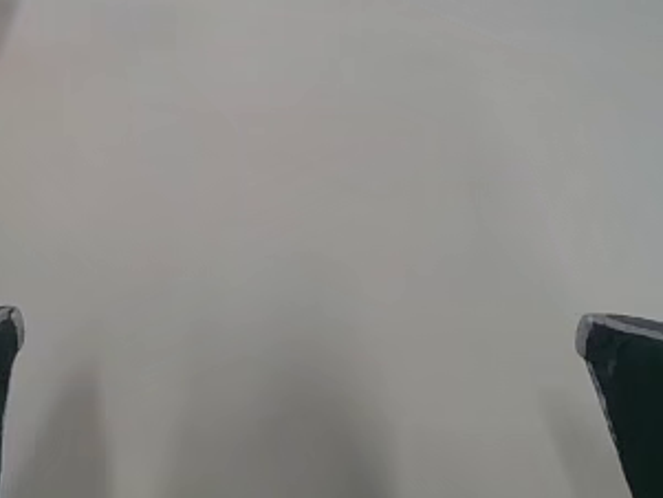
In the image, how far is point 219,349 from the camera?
0.454 ft

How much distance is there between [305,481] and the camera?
0.125 meters

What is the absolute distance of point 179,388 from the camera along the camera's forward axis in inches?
5.16

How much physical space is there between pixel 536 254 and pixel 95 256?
0.084 meters

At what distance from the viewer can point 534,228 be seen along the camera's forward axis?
18.1cm

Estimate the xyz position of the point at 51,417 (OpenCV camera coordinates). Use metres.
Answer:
(-0.040, 0.024, 0.122)

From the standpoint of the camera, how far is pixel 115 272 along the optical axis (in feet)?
0.477

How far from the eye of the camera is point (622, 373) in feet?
0.323

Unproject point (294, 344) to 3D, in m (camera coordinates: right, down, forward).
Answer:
(-0.006, 0.016, 0.143)

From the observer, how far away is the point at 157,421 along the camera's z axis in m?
0.126

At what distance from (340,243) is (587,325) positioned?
2.56 inches

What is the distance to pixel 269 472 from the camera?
4.91 inches

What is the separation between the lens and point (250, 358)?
0.139m

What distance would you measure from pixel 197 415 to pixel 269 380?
0.014 meters

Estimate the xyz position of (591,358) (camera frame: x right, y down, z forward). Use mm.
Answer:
(30, 13, 105)

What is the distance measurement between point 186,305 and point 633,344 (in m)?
0.073
